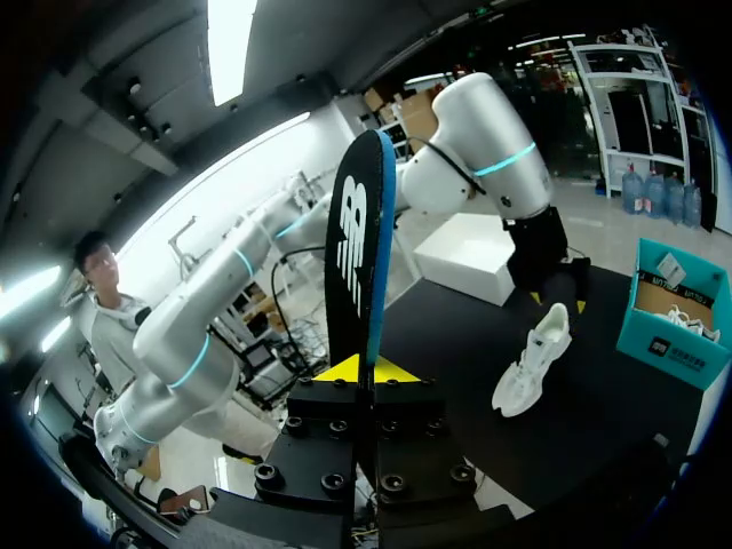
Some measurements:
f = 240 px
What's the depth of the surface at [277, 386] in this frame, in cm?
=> 177.9 centimetres
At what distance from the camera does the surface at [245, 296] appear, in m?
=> 3.968 metres
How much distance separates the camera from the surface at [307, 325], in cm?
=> 241.9 centimetres
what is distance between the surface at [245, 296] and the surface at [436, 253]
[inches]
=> 157.6 inches
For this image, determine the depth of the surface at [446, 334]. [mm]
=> 705 millimetres
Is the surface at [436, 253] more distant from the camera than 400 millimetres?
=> yes
